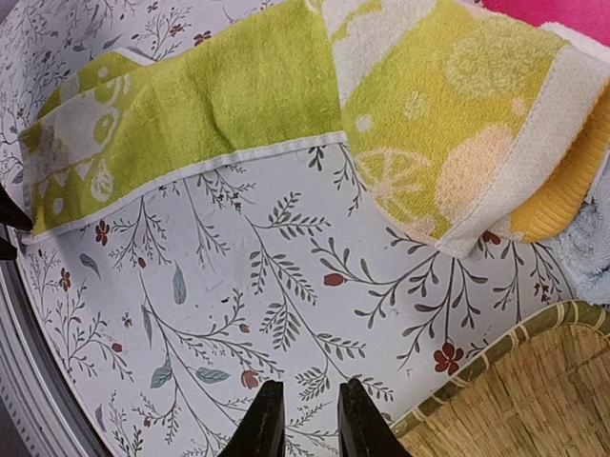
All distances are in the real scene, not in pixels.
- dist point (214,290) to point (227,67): 13.6 cm.
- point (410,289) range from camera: 16.7 cm.
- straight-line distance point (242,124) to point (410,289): 13.5 cm.
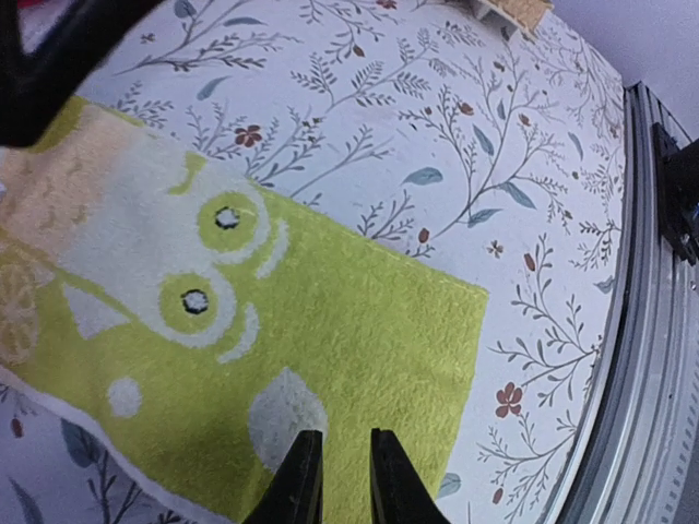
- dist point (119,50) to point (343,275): 18.7 cm.
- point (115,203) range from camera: 12.8 cm.
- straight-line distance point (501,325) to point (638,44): 51.7 cm.
